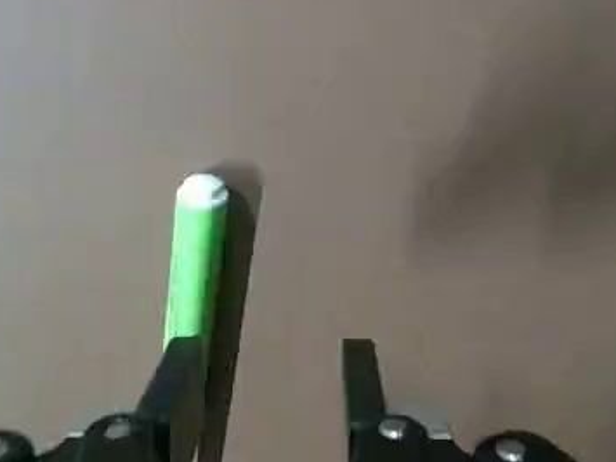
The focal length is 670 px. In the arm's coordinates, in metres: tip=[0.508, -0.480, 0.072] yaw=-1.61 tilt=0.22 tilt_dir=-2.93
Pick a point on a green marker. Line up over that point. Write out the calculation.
Green marker: pixel (196, 271)
Going straight down, the gripper lands at: (273, 237)
Error right in the image ≈ -0.024 m
Error up in the image ≈ -0.005 m
Image right, in the arm's axes = (cos(yaw), sin(yaw)) = (cos(-1.61), sin(-1.61)) = (-0.039, -0.999)
Image up, in the arm's axes = (-sin(yaw), cos(yaw)) = (0.999, -0.039)
Move = error right × image right + error up × image up = -0.024 × (-0.039, -0.999) + (-0.005) × (0.999, -0.039) = (-0.004, 0.024) m
Goal = tip + move = (0.508, -0.480) + (-0.004, 0.024) = (0.504, -0.456) m
Length of the move = √((-0.004)² + 0.024²) = 0.024 m
Lined up before moving (within 0.02 m)? 0.024 ≥ 0.02, so no
